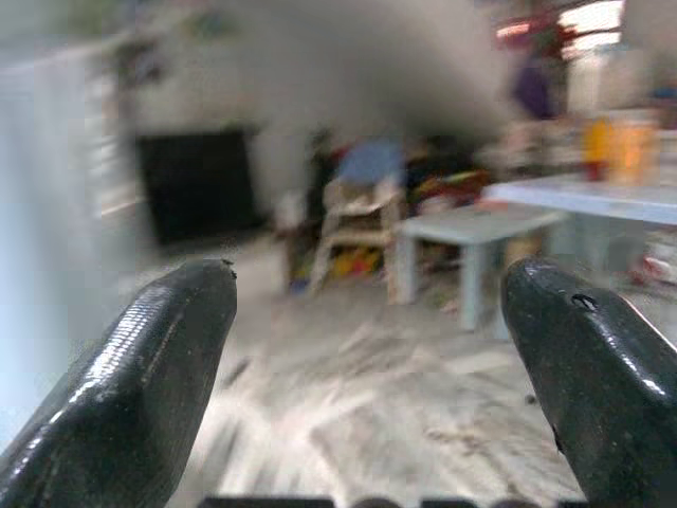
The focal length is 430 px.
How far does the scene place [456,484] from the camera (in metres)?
1.09

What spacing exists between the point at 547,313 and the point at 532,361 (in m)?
0.02

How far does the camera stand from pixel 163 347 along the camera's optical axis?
67 millimetres

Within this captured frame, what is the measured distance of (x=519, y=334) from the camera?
0.10 m

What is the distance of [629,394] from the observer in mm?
62

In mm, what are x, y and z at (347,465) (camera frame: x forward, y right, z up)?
(1172, 12, -579)

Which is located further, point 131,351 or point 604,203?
point 604,203

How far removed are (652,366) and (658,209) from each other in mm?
1038

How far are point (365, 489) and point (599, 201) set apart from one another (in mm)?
890

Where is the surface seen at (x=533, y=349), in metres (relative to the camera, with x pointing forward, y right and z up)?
(0.091, 0.040, -0.021)

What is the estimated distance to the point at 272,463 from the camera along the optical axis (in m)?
1.20

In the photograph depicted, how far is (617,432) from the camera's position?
0.06m

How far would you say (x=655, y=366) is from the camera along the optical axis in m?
0.06

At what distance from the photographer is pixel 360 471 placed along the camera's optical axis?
1149 mm

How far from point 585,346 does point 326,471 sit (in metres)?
1.23

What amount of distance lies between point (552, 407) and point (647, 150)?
50.85 inches

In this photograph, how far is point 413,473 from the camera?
112.9cm

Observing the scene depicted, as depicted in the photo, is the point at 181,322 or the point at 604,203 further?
the point at 604,203

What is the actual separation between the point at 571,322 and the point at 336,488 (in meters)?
1.19

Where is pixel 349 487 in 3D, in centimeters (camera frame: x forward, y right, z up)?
(110.2, 1.6, -60.1)
